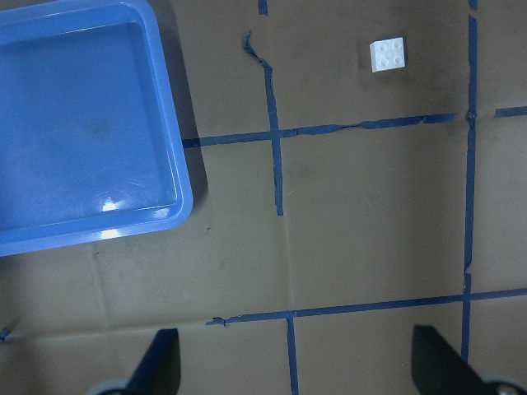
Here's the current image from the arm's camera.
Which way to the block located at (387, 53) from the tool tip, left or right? Right for the block located at (387, 53).
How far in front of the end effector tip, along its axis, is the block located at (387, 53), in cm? Still 28.2cm.
